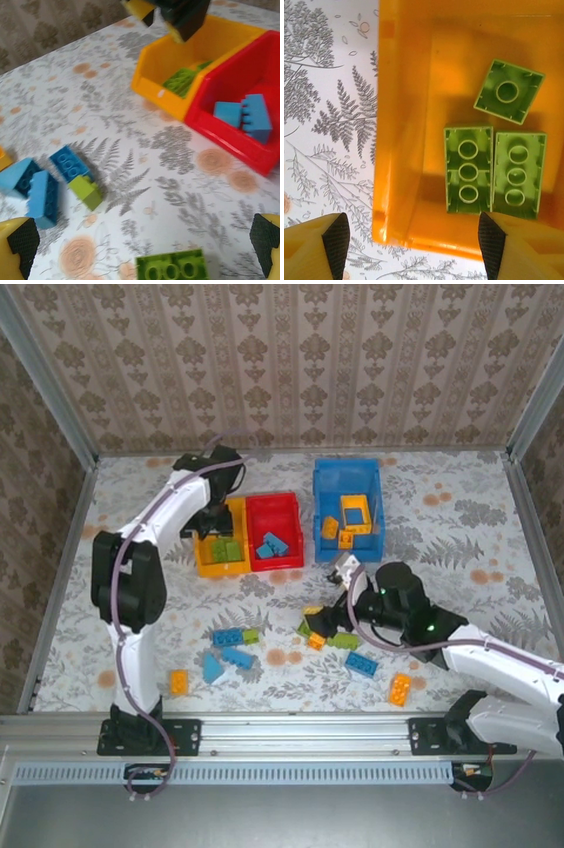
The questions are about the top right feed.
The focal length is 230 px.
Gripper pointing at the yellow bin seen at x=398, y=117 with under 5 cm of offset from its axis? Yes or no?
yes

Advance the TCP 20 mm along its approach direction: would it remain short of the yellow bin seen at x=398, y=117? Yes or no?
yes

